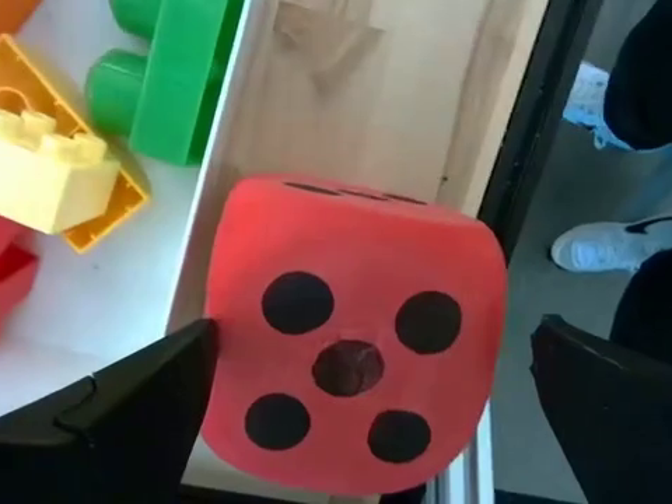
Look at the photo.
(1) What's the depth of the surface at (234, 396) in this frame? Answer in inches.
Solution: 4.4 in
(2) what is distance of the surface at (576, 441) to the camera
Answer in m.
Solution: 0.088 m
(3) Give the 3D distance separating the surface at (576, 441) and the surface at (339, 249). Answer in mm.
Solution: 62 mm
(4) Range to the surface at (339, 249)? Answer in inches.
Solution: 4.2 in
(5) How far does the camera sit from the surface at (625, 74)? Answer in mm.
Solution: 512 mm
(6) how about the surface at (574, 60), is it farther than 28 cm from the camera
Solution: no
